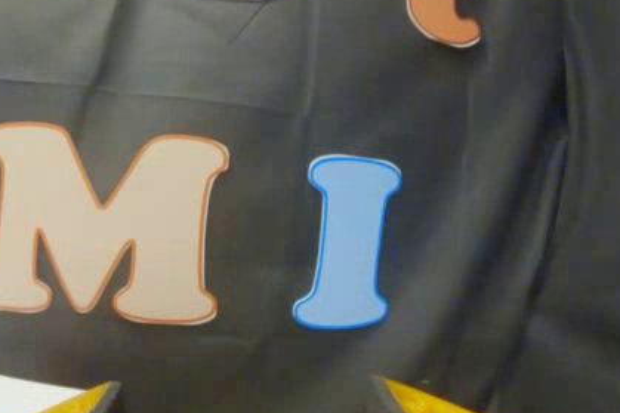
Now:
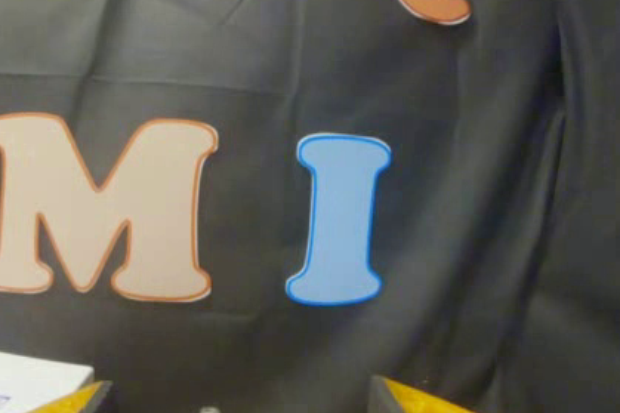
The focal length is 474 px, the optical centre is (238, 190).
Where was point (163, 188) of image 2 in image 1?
[170, 207]
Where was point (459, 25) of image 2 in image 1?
[470, 48]
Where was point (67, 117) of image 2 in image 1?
[70, 129]
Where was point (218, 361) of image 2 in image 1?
[222, 385]
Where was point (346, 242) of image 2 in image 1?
[355, 265]
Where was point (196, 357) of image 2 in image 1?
[199, 381]
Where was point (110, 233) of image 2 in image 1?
[113, 252]
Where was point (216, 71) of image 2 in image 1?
[227, 87]
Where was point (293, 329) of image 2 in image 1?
[298, 353]
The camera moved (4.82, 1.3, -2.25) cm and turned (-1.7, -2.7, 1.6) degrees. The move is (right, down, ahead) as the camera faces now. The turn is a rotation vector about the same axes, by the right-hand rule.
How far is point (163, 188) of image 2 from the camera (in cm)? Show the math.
Match in image 1: (170, 207)
Lens distortion: small
Corrected for the turn = (170, 207) rotated by (1.7, 2.7, -1.6) degrees = (193, 194)
Shift in x = 193 - 163 = 30 px
Pixels from centre = 193 - 238 = -45 px
Depth = (focal length * move right - pixels from centre * move ahead) / shift = (474 * 4.82 - (-45) * (-2.25)) / 30 = (2284.68 - 101.25) / 30 = 2183.43 / 30 = 72.8 cm
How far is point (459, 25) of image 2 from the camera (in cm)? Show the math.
Match in image 1: (470, 48)
Lens distortion: too large to triangulate
Depth ≈ 78.6 cm
